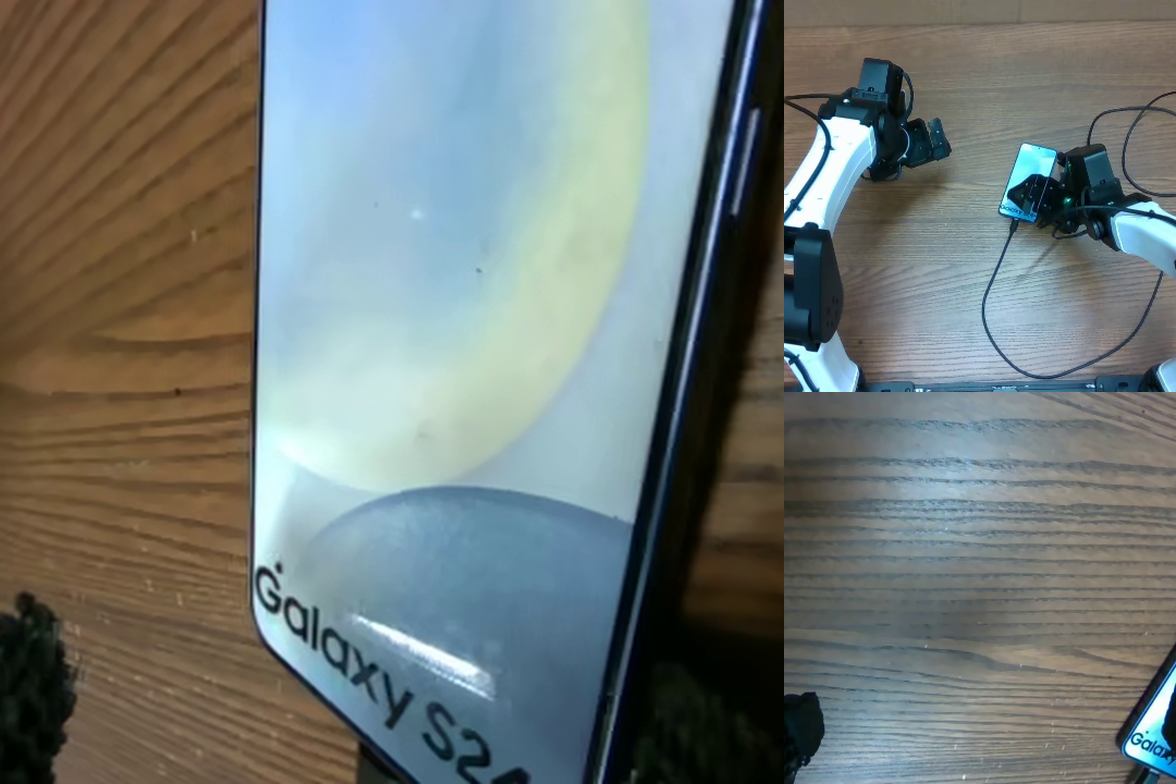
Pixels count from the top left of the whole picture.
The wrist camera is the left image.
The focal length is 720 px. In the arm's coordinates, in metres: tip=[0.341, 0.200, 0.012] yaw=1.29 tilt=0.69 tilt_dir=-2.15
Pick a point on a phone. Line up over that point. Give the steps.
Phone: pixel (477, 322)
Going straight down, the gripper lands at: (416, 603)
Error right in the picture ≈ 0.007 m
Error up in the picture ≈ 0.041 m
Picture right, in the arm's axes = (cos(yaw), sin(yaw)) = (cos(1.29), sin(1.29)) = (0.277, 0.961)
Picture up, in the arm's axes = (-sin(yaw), cos(yaw)) = (-0.961, 0.277)
Move = error right · picture right + error up · picture up = 0.007 · (0.277, 0.961) + 0.041 · (-0.961, 0.277) = (-0.037, 0.018) m
Goal = tip + move = (0.341, 0.200) + (-0.037, 0.018) = (0.304, 0.218) m
Length of the move = √((-0.037)² + 0.018²) = 0.041 m
Lined up before moving (within 0.02 m)? 0.041 ≥ 0.02, so no
